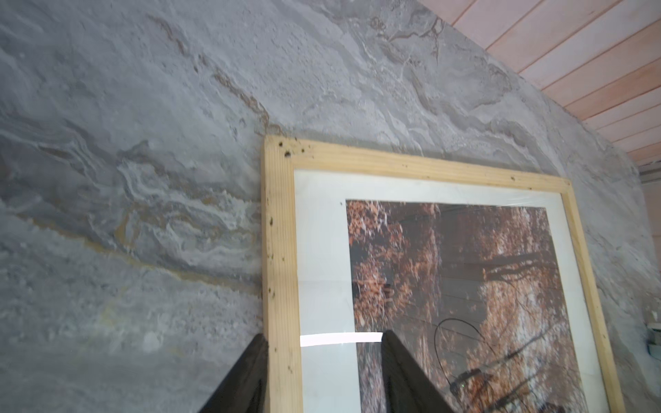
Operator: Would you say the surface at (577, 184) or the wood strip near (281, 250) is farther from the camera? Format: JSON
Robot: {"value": "surface at (577, 184)"}
